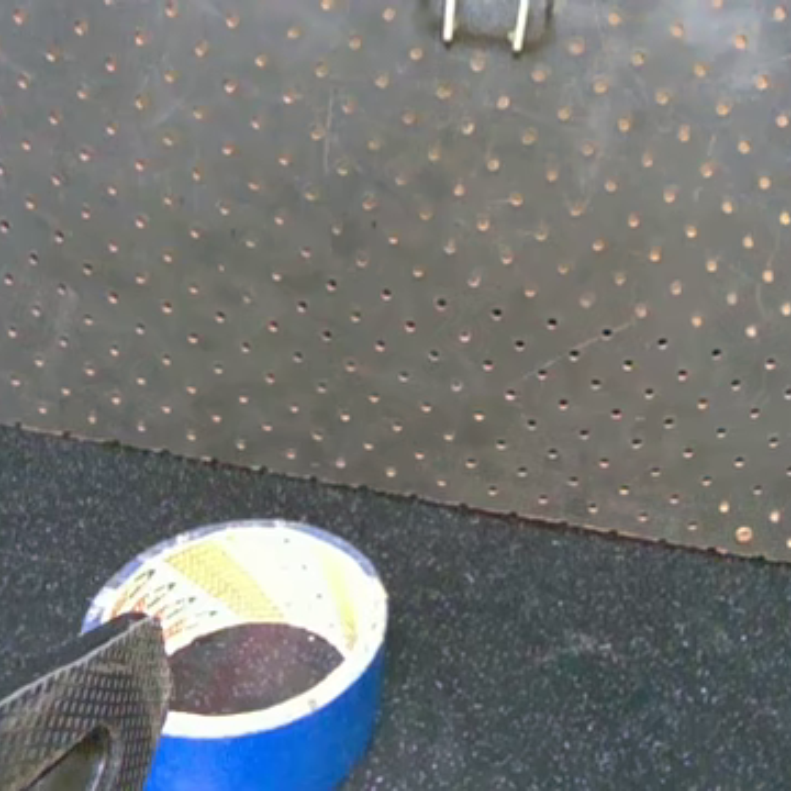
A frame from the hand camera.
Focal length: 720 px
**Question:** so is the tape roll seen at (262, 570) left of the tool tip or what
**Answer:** Yes

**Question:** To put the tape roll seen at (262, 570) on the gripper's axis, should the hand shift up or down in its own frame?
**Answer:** Down

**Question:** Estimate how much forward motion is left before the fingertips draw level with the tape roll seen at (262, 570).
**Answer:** Approx. 129 mm

